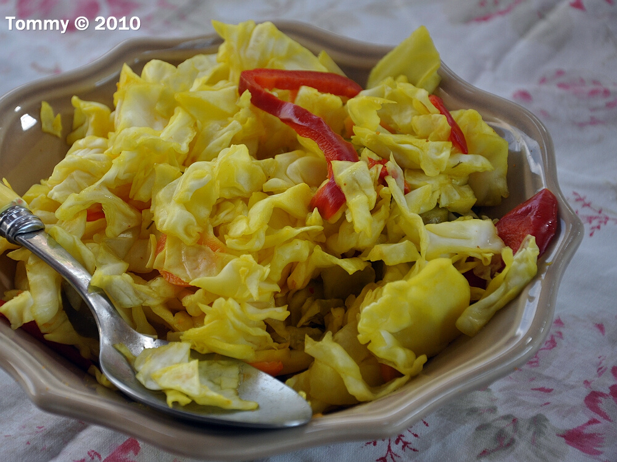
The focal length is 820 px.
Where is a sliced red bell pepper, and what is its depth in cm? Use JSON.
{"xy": [306, 119], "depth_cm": 29.3}
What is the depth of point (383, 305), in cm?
25.2
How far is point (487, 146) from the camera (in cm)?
29.8
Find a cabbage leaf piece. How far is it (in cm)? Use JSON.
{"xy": [190, 377], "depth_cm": 23.9}
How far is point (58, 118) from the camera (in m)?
0.329
